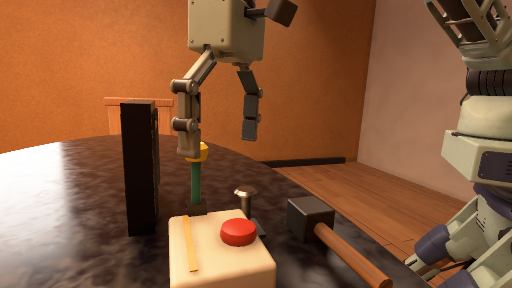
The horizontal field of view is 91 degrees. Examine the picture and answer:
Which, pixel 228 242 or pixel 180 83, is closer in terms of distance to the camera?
pixel 180 83

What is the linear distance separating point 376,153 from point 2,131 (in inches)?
186.19

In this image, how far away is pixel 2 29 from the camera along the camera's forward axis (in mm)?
2499

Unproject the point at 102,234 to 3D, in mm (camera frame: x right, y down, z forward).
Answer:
(-304, 179, 500)

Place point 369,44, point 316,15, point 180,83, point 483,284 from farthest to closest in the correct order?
point 369,44
point 316,15
point 483,284
point 180,83

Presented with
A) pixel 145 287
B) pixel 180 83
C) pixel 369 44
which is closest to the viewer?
pixel 180 83

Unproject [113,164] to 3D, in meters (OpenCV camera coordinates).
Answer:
(-0.544, 0.078, 0.962)

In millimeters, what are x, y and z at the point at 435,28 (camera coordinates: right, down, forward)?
(2150, -1383, 3018)

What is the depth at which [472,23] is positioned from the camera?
0.486 metres

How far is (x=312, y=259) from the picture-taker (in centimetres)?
44.9

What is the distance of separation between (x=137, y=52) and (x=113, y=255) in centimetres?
300.5

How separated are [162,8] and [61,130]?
1.798m

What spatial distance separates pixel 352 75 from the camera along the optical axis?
3960mm

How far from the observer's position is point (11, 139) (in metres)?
2.694

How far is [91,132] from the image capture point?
2929 millimetres

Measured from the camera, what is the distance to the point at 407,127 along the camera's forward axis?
3404mm

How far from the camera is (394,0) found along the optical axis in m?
3.541

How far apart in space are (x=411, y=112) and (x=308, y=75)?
146.5cm

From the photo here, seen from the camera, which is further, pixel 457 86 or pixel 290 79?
pixel 290 79

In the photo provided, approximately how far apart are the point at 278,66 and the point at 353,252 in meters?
3.372

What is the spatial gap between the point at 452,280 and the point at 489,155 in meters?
0.318

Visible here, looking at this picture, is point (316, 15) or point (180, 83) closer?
point (180, 83)

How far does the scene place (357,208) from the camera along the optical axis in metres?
2.483
